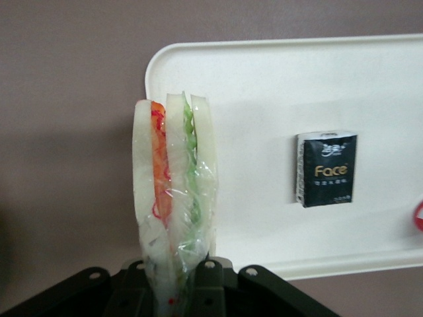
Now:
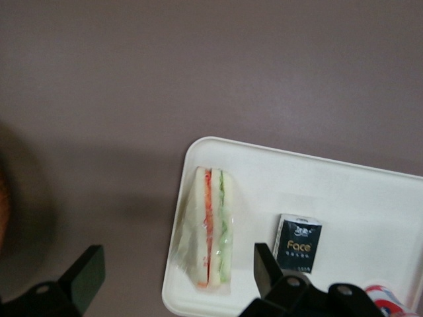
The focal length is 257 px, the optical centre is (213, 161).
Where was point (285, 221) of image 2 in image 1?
[306, 142]
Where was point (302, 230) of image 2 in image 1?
[332, 147]
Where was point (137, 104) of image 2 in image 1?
[50, 21]
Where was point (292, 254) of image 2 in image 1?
[324, 183]
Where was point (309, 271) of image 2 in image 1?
[349, 199]
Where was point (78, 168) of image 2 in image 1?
[2, 140]
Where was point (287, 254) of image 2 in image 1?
[318, 185]
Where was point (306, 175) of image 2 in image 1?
[322, 71]
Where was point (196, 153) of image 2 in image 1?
[160, 77]
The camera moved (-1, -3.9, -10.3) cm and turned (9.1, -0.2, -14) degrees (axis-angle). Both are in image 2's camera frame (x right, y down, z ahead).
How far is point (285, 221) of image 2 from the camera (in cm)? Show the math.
Same point in image 1: (306, 142)
Lens distortion: small
With the camera's turn undone = (306, 142) rotated by (-9.1, 0.2, 14) degrees = (305, 206)
Parallax in x = 305 - 285 = 20 px
Pixels from centre = 305 - 213 = 92 px
Depth = (focal length * move right - pixels from centre * move ahead) / parallax = (257 * (-1) - 92 * (-10.3)) / 20 = (-257 - (-947.6)) / 20 = 690.6 / 20 = 34.5 cm
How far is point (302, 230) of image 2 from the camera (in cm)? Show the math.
Same point in image 1: (332, 147)
Lens distortion: small
With the camera's turn undone = (332, 147) rotated by (-9.1, 0.2, 14) degrees = (329, 217)
Parallax in x = 329 - 302 = 27 px
Pixels from centre = 329 - 213 = 116 px
Depth = (focal length * move right - pixels from centre * move ahead) / parallax = (257 * (-1) - 116 * (-10.3)) / 27 = (-257 - (-1194.8)) / 27 = 937.8 / 27 = 34.7 cm
